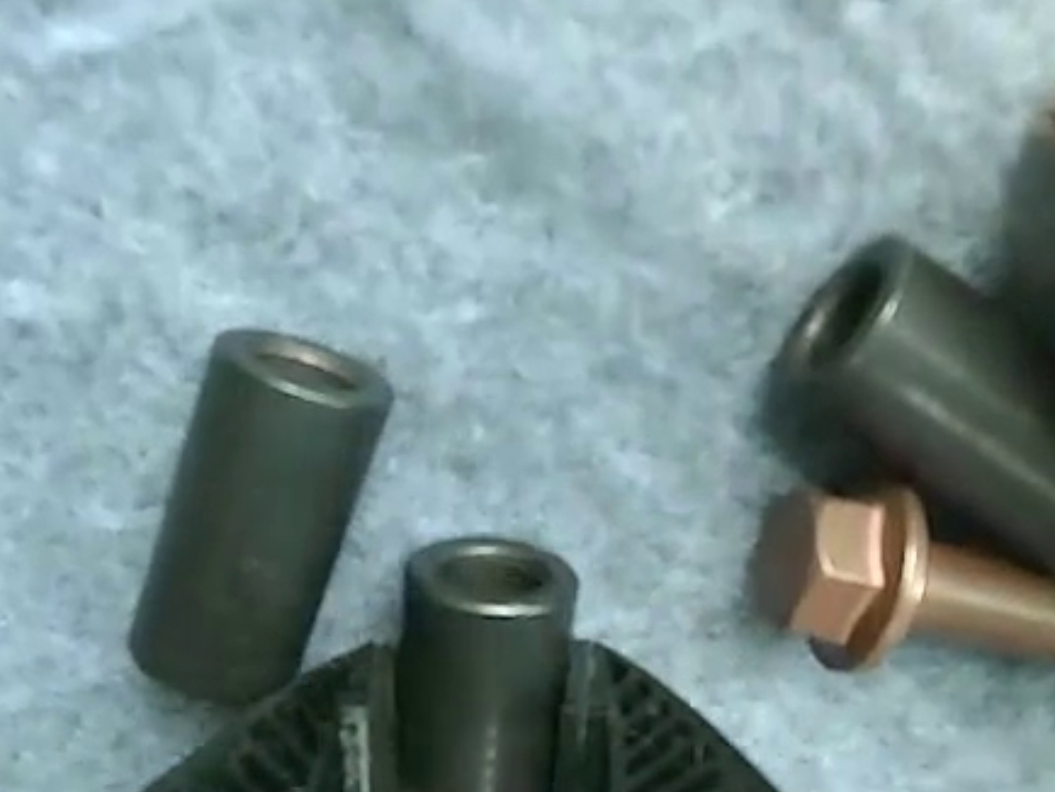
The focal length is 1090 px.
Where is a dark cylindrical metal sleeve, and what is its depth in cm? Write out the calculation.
Location: (292, 411)
Edge pixels: (194, 697), (312, 344)
Size in the image = √((312 - 194)² + (697 - 344)²) = 372 px
Physical size ≈ 3.7 cm
Depth = focal length × physical size / size in the image = 1090 × 3.7 / 372 = 10.8 cm
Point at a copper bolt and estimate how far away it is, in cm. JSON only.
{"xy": [854, 572], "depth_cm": 10.4}
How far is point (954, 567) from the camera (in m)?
0.108
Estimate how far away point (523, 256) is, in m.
0.109
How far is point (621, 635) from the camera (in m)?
0.123
